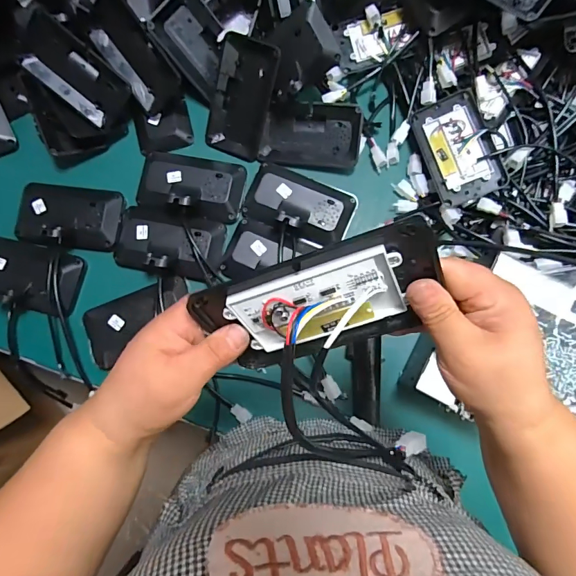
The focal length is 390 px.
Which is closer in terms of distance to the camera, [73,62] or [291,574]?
[291,574]

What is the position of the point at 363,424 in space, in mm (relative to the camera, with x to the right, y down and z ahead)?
(99, 180, 514)

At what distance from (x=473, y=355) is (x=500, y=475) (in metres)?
0.105

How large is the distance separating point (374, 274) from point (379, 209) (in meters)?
0.387

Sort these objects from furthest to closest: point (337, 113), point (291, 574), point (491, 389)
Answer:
1. point (337, 113)
2. point (491, 389)
3. point (291, 574)

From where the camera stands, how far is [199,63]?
60.8 cm

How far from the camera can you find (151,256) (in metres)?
0.554

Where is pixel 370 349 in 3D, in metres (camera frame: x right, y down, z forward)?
(0.114, 0.085, 0.536)

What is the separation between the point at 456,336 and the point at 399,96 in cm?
49.3

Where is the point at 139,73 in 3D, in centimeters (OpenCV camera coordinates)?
(-22.6, -32.6, 59.2)

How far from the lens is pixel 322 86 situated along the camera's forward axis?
0.619 meters

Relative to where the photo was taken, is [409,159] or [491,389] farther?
[409,159]

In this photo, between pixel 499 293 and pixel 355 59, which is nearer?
pixel 499 293

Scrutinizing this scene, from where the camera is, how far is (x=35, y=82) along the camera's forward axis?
58.3 centimetres

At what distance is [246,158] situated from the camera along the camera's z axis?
0.614 m

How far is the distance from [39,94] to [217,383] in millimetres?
512

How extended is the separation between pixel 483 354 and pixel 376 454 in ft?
0.521

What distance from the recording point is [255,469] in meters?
0.326

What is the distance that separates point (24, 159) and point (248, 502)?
0.677 meters

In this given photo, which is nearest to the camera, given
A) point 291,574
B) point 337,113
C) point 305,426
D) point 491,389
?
point 291,574

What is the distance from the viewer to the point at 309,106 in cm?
58.0

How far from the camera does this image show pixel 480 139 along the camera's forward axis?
54.4cm

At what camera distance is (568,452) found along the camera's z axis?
23.8 centimetres
